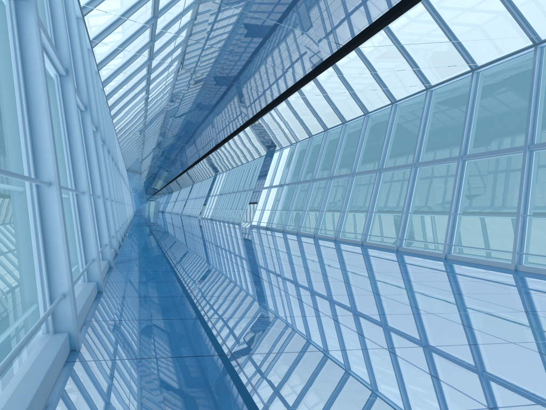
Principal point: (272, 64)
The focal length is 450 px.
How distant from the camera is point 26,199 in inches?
563

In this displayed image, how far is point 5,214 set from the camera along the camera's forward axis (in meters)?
15.9

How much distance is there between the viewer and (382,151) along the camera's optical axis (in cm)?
1461

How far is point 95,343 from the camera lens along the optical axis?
2822mm

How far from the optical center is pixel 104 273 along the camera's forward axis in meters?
5.53

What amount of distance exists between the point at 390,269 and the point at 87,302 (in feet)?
17.4

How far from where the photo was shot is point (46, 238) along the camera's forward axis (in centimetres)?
280

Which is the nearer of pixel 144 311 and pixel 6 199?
pixel 144 311

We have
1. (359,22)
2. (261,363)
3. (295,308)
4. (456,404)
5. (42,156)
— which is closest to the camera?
(456,404)

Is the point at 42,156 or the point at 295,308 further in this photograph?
the point at 295,308

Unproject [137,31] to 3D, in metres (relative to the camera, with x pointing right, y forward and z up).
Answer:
(-2.79, 9.30, 0.67)

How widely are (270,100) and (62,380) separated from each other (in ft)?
31.4

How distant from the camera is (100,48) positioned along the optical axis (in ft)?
35.8

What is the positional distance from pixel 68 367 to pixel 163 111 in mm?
13934

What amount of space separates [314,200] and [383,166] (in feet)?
76.5

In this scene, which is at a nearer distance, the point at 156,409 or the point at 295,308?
the point at 156,409

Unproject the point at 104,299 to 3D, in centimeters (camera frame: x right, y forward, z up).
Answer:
(-154, 414, -216)

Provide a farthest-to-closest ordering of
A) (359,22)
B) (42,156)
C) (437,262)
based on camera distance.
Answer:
(437,262)
(359,22)
(42,156)

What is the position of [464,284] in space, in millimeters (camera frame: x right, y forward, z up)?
(2562, 6034, -2939)

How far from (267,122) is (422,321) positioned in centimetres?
1143

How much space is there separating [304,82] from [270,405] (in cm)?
836

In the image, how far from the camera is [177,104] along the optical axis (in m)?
14.5

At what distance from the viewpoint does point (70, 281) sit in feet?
8.99
